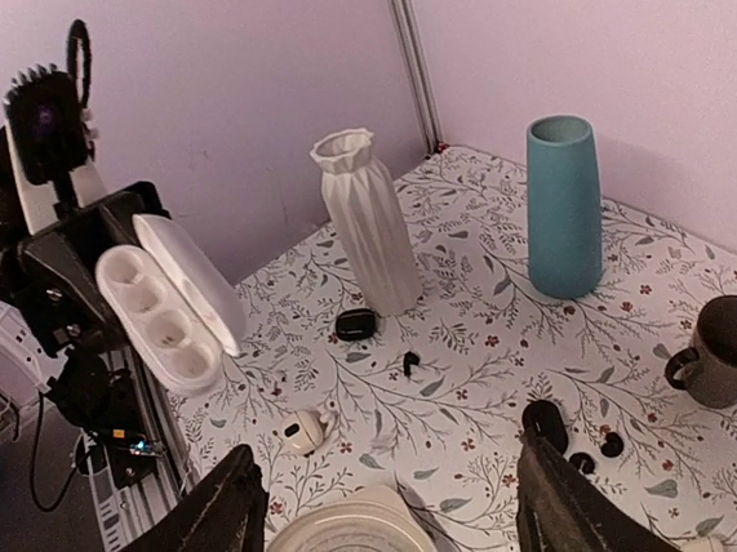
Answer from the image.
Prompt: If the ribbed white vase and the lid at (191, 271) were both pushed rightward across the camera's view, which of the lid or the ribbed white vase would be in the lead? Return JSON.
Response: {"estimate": "the ribbed white vase"}

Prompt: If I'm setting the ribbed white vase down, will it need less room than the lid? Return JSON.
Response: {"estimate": "no"}

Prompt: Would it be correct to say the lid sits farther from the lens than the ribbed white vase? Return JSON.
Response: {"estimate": "no"}

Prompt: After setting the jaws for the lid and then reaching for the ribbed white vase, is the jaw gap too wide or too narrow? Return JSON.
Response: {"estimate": "too narrow"}

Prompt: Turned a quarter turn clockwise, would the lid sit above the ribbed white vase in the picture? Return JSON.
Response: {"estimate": "yes"}

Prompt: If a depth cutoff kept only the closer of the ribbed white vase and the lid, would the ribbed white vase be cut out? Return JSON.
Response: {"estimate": "yes"}

